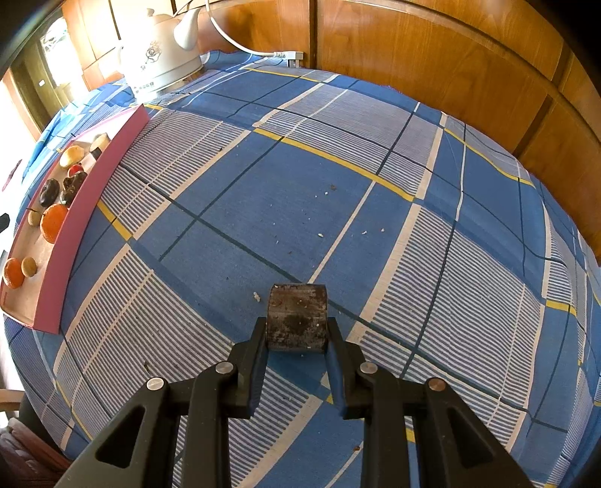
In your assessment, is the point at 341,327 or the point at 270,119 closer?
the point at 341,327

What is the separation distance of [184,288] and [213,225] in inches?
1.94

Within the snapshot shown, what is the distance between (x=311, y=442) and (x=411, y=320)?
3.68 inches

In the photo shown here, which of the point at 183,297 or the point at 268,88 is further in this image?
the point at 268,88

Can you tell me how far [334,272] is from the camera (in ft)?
0.47

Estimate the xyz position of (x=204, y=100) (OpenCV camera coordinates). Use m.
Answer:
(-0.122, -0.216, 0.236)

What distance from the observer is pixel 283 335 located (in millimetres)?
102

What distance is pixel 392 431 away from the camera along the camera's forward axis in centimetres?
4.7

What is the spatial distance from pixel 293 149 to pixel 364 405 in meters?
0.20

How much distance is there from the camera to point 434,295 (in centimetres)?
13.3

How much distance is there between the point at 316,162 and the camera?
182mm

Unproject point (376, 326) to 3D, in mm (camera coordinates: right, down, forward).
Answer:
(48, 38, 126)

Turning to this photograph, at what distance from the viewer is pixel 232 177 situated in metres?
0.18

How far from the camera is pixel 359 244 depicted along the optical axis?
150mm

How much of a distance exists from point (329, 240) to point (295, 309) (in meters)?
0.07

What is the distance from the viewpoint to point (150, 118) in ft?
0.77
